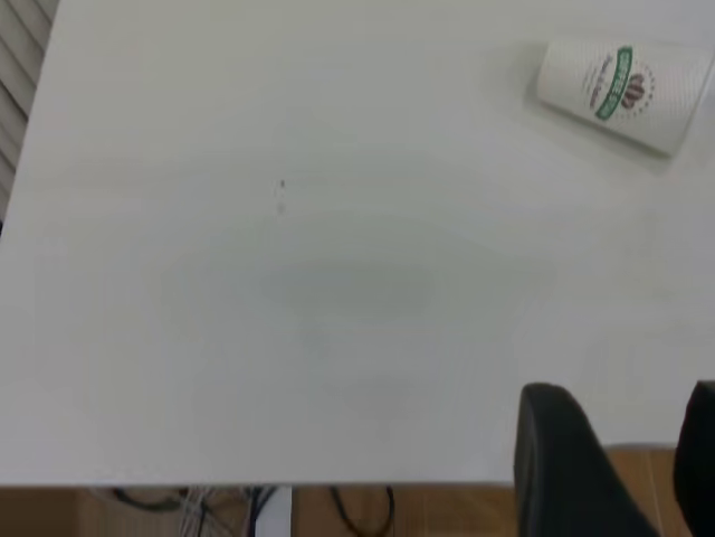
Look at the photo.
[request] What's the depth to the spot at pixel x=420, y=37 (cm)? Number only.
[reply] 61.1
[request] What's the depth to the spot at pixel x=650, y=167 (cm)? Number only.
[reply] 55.2
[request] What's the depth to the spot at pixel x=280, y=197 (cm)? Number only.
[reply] 54.7
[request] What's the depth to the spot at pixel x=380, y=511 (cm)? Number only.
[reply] 118.3
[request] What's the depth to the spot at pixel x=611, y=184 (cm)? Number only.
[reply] 54.6
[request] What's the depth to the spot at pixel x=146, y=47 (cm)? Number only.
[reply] 61.2
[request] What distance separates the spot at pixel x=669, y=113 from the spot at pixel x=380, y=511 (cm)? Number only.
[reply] 87.3
